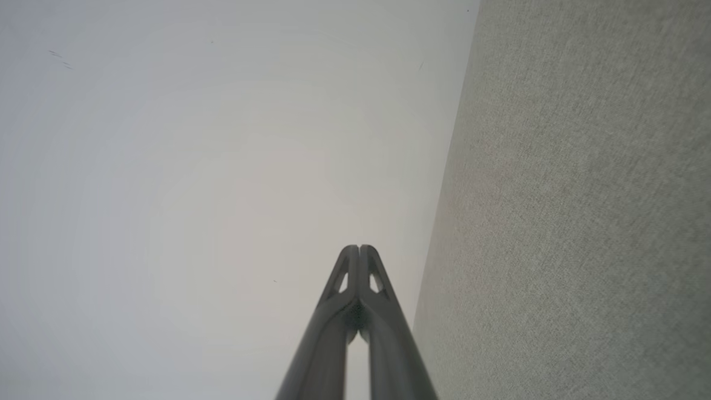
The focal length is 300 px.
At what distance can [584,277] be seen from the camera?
154mm

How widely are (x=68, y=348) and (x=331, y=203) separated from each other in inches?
27.88

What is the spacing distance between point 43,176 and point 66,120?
0.393ft

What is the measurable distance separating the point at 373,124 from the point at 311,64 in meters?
0.14

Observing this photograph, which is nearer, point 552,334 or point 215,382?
point 552,334

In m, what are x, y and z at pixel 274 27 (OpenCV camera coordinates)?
(-0.125, -0.266, 0.455)

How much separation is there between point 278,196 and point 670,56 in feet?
1.74

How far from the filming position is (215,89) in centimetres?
47.8

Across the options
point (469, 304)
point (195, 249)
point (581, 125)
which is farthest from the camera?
point (195, 249)

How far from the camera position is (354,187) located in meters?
0.57

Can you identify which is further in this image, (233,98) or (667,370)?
(233,98)

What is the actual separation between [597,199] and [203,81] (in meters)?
0.52

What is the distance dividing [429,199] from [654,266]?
486mm

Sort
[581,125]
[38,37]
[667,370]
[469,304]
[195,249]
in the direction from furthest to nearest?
[195,249]
[38,37]
[469,304]
[581,125]
[667,370]

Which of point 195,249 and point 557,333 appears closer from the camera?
point 557,333

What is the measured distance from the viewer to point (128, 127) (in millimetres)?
487

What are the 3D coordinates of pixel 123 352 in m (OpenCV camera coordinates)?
(-0.550, 0.361, 0.681)

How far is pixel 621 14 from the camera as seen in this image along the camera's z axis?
13.1 centimetres

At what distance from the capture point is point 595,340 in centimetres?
14.7

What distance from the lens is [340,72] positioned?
0.49 meters

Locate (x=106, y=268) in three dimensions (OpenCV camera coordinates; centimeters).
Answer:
(-50.4, 13.9, 58.8)

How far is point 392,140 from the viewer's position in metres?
0.54

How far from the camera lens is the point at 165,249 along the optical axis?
58.8 centimetres
